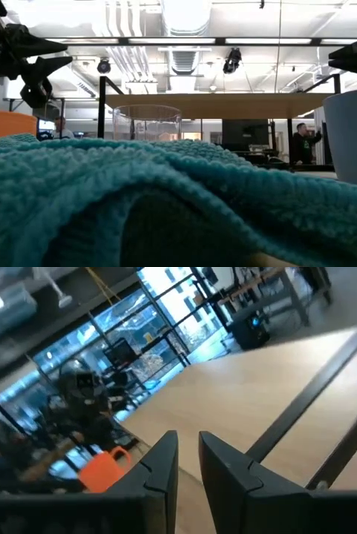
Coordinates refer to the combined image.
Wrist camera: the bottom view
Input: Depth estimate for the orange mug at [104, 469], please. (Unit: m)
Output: The scene depth at the orange mug at [104, 469] is 0.54 m.
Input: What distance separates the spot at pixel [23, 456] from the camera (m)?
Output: The image puts the spot at pixel [23, 456] at a depth of 1.87 m.
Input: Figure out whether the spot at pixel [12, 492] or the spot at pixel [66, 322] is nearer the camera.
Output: Of the spot at pixel [66, 322] and the spot at pixel [12, 492], the lower depth value goes to the spot at pixel [12, 492].
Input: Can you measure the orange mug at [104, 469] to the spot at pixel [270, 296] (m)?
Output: A string stretched from the orange mug at [104, 469] to the spot at pixel [270, 296] would measure 3.49 m.
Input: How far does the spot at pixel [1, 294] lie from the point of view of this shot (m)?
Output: The spot at pixel [1, 294] sits 3.42 m from the camera.
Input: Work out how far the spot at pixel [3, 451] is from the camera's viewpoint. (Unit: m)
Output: The scene depth at the spot at pixel [3, 451] is 1.77 m.
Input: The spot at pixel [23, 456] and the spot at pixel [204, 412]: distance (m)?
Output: Taking depth into account, the spot at pixel [23, 456] and the spot at pixel [204, 412] are 2.07 m apart.
